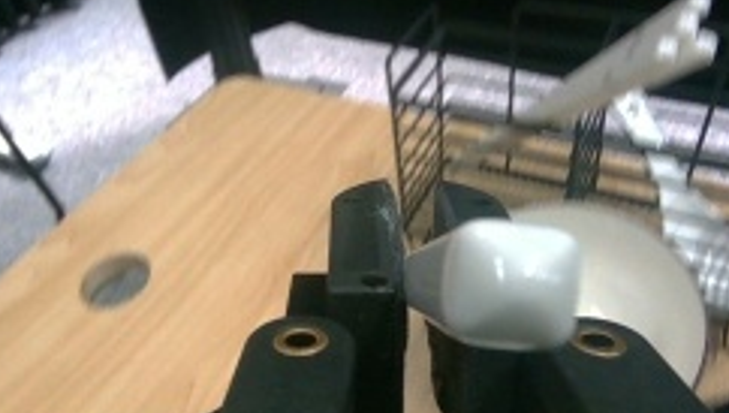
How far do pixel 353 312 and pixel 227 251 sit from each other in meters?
0.39

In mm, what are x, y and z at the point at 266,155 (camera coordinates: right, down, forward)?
(-80, -42, 535)

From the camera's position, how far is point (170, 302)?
0.43m

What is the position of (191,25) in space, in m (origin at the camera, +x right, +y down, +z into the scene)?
(-0.403, -0.420, 1.520)

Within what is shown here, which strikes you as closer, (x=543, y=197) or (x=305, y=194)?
(x=543, y=197)

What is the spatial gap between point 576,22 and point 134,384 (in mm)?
1148

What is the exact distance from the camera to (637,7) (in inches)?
47.62

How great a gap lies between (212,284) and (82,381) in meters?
0.10

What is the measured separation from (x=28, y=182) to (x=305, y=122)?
4.127ft

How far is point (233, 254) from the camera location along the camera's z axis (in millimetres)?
456

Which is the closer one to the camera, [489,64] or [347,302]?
[347,302]

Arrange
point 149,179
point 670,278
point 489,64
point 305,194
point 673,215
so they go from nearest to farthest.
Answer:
point 670,278, point 673,215, point 305,194, point 149,179, point 489,64

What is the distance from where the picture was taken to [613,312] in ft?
1.00

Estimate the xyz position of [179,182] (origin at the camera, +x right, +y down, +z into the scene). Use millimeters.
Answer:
(-148, -19, 521)

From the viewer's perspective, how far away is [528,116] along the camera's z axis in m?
0.32

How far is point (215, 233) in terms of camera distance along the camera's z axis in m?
0.47

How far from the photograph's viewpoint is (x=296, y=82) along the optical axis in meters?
1.76

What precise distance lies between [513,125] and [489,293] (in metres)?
0.27

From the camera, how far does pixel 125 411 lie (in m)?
0.37

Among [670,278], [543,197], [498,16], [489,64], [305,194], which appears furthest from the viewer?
[489,64]

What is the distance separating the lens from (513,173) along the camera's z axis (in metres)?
0.47

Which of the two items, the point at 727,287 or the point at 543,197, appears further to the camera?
the point at 543,197

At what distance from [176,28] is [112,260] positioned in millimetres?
1164
